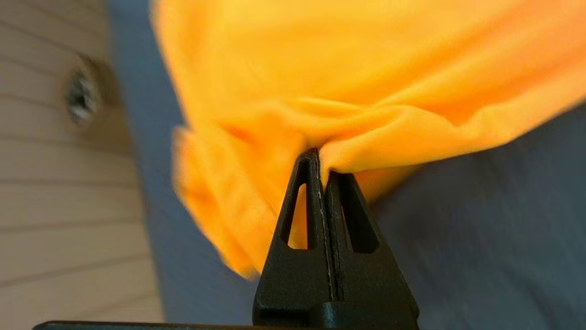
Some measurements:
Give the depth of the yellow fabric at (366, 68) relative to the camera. 0.146 m.
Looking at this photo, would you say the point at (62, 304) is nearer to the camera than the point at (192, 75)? Nope.
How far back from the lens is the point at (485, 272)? 0.138 m.
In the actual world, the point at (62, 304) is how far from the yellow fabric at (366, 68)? 0.919 m.
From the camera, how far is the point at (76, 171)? 0.854 m.
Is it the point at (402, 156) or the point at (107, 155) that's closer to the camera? The point at (402, 156).
